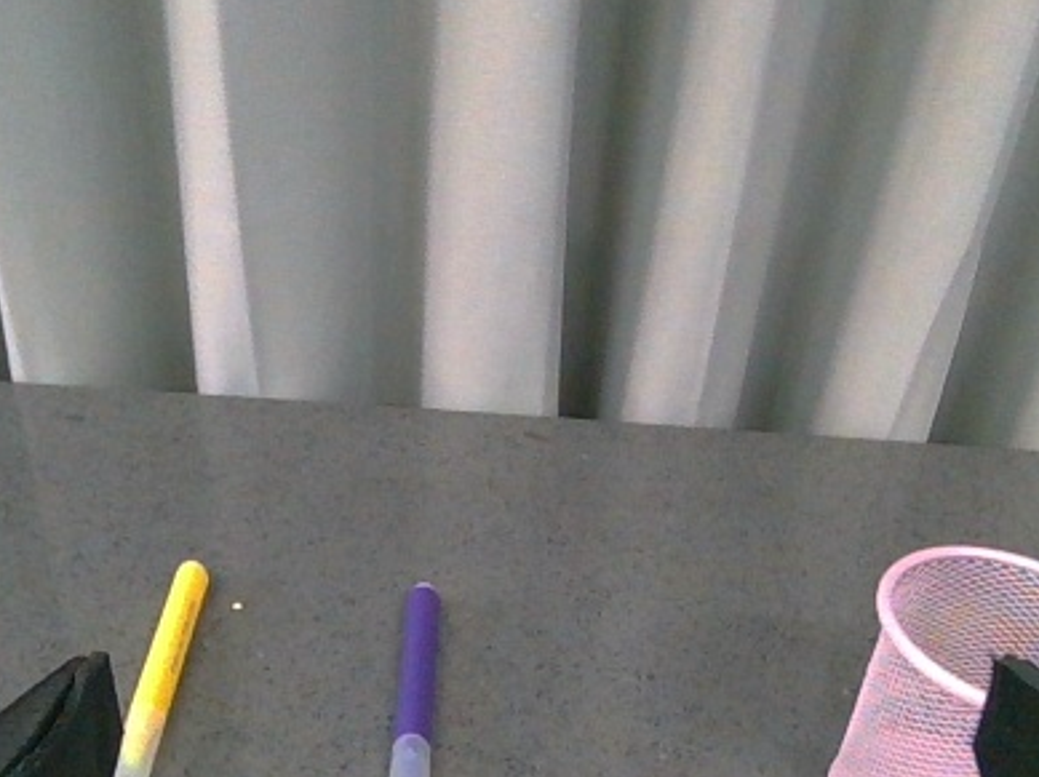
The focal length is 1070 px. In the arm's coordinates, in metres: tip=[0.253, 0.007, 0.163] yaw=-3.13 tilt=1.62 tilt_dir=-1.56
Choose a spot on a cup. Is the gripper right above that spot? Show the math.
Cup: pixel (901, 759)
Where the gripper would land: below the image
Offset right in the image ≈ 0.155 m
Offset up in the image ≈ 0.201 m
Image right, in the arm's axes = (cos(yaw), sin(yaw)) = (cos(-3.13), sin(-3.13)) = (-1.000, -0.012)
Image up, in the arm's axes = (-sin(yaw), cos(yaw)) = (0.012, -1.000)
Move = offset right × image right + offset up × image up = 0.155 × (-1.000, -0.012) + 0.201 × (0.012, -1.000) = (-0.153, -0.203) m
Goal = tip + move = (0.253, 0.007) + (-0.153, -0.203) = (0.100, -0.196) m
Distance to move = √((-0.153)² + (-0.203)²) = 0.254 m
Lined up (within 0.02 m)? 0.254 ≥ 0.02, so no
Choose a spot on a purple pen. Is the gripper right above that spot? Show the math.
Purple pen: pixel (409, 703)
Where the gripper would land: below the image
Offset right in the image ≈ -0.016 m
Offset up in the image ≈ 0.270 m
Image right, in the arm's axes = (cos(yaw), sin(yaw)) = (cos(-3.13), sin(-3.13)) = (-1.000, -0.012)
Image up, in the arm's axes = (-sin(yaw), cos(yaw)) = (0.012, -1.000)
Move = offset right × image right + offset up × image up = -0.016 × (-1.000, -0.012) + 0.270 × (0.012, -1.000) = (0.019, -0.270) m
Goal = tip + move = (0.253, 0.007) + (0.019, -0.270) = (0.272, -0.263) m
Distance to move = √(0.019² + (-0.270)²) = 0.271 m
Lined up (within 0.02 m)? 0.271 ≥ 0.02, so no
